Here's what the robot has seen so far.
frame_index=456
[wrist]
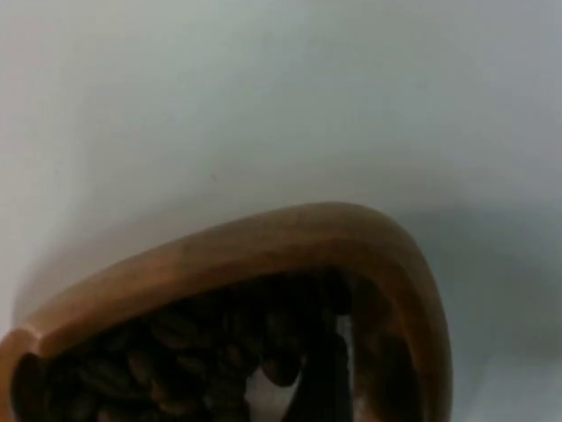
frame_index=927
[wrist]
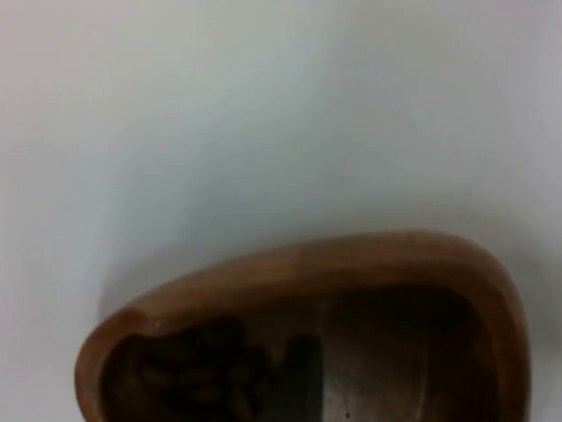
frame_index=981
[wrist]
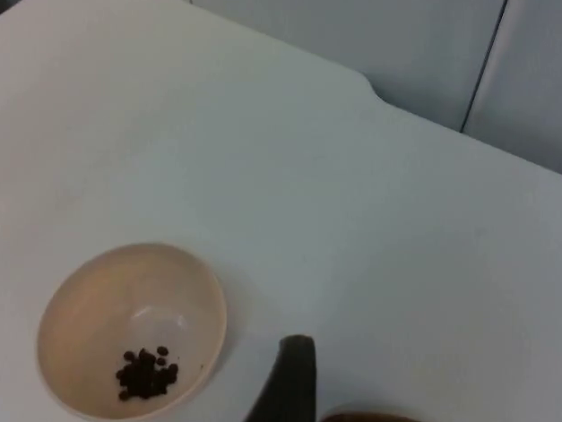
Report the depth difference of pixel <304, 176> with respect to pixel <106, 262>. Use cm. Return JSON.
{"answer_cm": 12.3}

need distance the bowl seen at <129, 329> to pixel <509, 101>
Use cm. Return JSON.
{"answer_cm": 43.9}

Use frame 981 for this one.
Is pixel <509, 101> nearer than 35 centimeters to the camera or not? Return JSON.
{"answer": false}

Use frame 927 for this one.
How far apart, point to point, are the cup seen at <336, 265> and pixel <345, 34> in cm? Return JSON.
{"answer_cm": 5.3}

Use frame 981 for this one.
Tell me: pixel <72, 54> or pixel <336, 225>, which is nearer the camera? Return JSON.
{"answer": "pixel <336, 225>"}

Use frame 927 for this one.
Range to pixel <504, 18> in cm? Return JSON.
{"answer_cm": 12.4}

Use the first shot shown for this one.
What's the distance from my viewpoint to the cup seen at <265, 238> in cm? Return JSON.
{"answer_cm": 10.6}

